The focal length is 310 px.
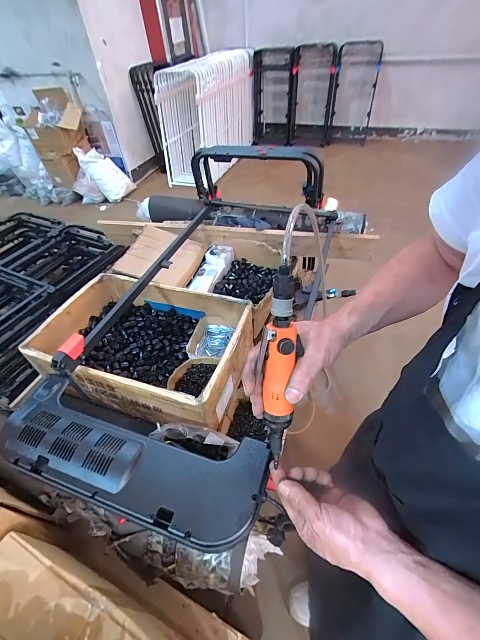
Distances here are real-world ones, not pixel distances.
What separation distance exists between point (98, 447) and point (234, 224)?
92.2 cm

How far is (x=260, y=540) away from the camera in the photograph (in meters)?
0.49

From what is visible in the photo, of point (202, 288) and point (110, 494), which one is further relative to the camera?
point (202, 288)

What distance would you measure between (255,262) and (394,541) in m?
0.95

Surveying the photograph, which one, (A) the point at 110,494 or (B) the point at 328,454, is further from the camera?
(B) the point at 328,454

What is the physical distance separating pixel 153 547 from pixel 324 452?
3.835 ft

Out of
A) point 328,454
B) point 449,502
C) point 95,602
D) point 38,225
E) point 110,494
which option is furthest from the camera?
point 38,225

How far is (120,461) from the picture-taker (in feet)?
1.67

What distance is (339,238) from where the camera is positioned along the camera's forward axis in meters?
1.08

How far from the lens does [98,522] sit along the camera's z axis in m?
0.49

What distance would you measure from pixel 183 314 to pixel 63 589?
0.70m

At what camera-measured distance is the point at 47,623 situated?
0.37 meters

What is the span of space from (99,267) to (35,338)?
101.2 cm

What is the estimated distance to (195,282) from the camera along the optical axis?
108.8 centimetres

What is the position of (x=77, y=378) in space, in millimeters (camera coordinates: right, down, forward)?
(-396, 142, 751)

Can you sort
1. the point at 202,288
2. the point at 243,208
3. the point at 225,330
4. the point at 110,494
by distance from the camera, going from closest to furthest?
the point at 110,494
the point at 225,330
the point at 202,288
the point at 243,208

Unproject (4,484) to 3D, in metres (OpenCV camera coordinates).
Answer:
(-0.443, 0.311, 0.579)

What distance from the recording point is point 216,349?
0.94 m

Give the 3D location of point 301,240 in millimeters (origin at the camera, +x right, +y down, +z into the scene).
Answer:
(225, -292, 1130)

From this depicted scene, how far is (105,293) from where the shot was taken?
1.02 meters

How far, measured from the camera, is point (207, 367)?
84.7 centimetres

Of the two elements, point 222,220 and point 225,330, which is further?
point 222,220

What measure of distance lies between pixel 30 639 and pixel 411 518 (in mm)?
473
